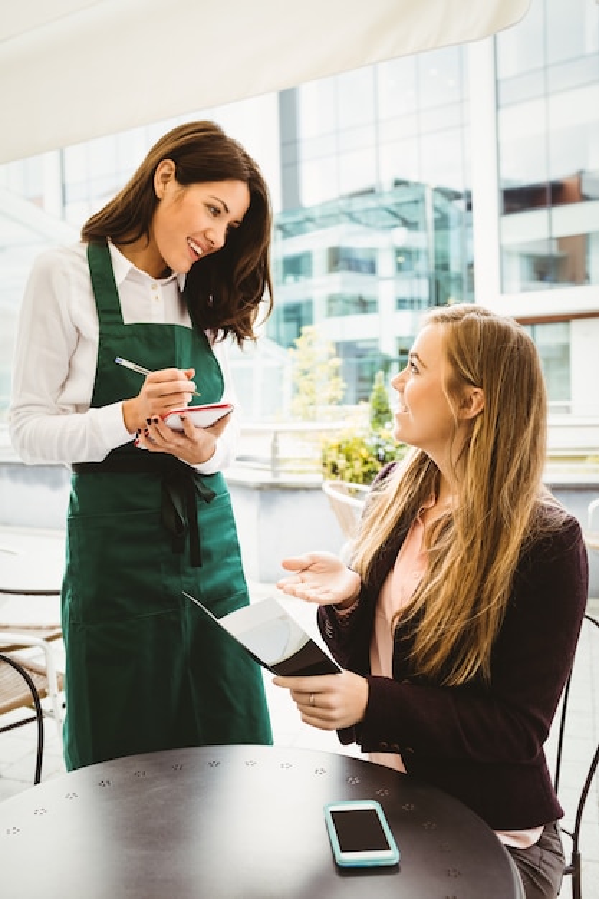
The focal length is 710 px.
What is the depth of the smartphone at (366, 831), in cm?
80.1
